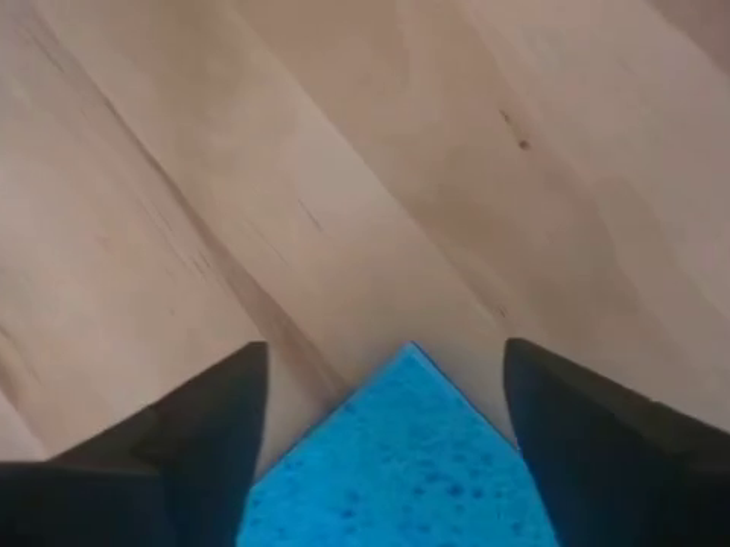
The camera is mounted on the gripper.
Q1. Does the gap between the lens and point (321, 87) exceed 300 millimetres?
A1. No

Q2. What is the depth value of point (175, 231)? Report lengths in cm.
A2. Somewhere near 14.5 centimetres.

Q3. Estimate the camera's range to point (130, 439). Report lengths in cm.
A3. Depth: 6.1 centimetres.

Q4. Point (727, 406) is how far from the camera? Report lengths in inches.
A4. 5.0 inches or so.

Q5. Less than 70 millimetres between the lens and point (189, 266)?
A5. No

